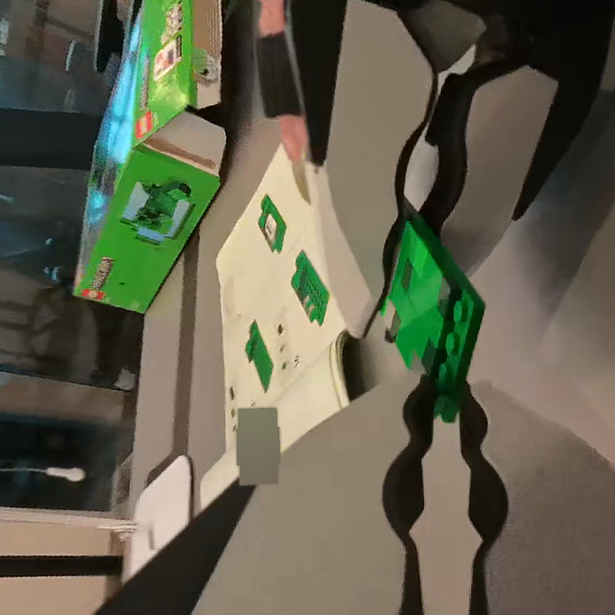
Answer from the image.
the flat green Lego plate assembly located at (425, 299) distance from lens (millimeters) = 158
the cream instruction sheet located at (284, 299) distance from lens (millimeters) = 414
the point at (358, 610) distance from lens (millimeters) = 68
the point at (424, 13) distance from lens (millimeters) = 186
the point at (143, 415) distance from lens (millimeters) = 707
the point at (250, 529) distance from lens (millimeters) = 85
